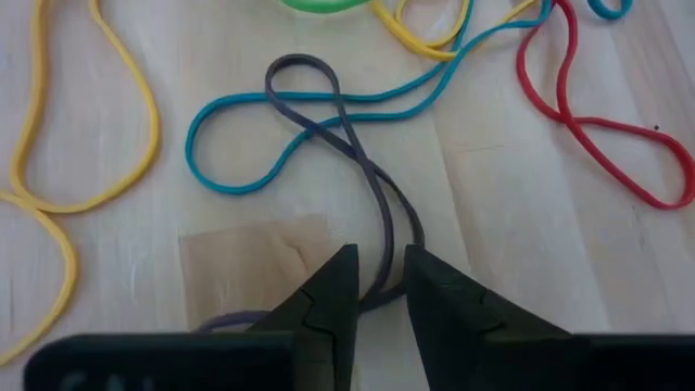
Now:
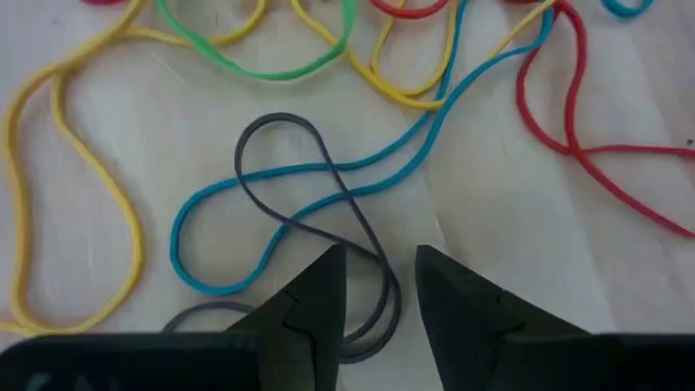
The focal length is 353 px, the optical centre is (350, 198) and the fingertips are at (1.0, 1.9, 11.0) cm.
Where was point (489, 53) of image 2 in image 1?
[497, 21]
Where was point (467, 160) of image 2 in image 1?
[472, 111]
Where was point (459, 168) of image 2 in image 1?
[465, 117]
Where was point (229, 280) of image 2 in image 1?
[240, 181]
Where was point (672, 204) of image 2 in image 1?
[645, 177]
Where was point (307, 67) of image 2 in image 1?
[339, 4]
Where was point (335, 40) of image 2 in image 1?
out of view
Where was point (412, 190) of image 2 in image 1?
[421, 129]
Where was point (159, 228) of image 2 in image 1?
[177, 121]
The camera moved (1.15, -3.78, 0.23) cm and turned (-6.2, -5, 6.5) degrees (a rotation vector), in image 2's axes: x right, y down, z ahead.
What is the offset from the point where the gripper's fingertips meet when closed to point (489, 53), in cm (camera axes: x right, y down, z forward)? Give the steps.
Same point in image 1: (497, 21)
Lens distortion: small
Corrected for the turn = (497, 21) rotated by (6.2, 5, -6.5) degrees = (520, -58)
Parallax in y = -58 − 53 = -111 px
Pixels from centre = -58 − 198 = -256 px
Depth = (focal length × move down − pixels from centre × move ahead) / parallax = (353 × (-3.78) − (-256) × 0.23) / (-111) = (-1334.34 − (-58.88)) / (-111) = -1275.46 / (-111) = 11.5 cm
Right of the camera = (x − centre x) × depth / focal length = (489 − 350) × 11.5 / 353 = 4.5 cm
Down from the camera = (y − centre y) × depth / focal length = (53 − 198) × 11.5 / 353 = -4.7 cm
Offset = (right, down, depth) − fingertips = (4.5, -4.7, 11.5) − (1.0, 1.9, 11.0) = (3.5, -6.6, 0.5) cm
Between the fingers? no
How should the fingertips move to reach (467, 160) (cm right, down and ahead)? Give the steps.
Same point in image 1: (472, 111)
Lens distortion: small
Corrected for the turn = (472, 111) rotated by (6.2, 5, -6.5) degrees = (499, 49)
Parallax in y = 49 − 160 = -111 px
Pixels from centre = 49 − 198 = -149 px
Depth = (focal length × move down − pixels from centre × move ahead) / parallax = (353 × (-3.78) − (-149) × 0.23) / (-111) = (-1334.34 − (-34.27)) / (-111) = -1300.07 / (-111) = 11.7 cm
Right of the camera = (x − centre x) × depth / focal length = (467 − 350) × 11.7 / 353 = 3.9 cm
Down from the camera = (y − centre y) × depth / focal length = (160 − 198) × 11.7 / 353 = -1.3 cm
Offset = (right, down, depth) − fingertips = (3.9, -1.3, 11.7) − (1.0, 1.9, 11.0) = (2.9, -3.2, 0.7) cm
Between the fingers? no
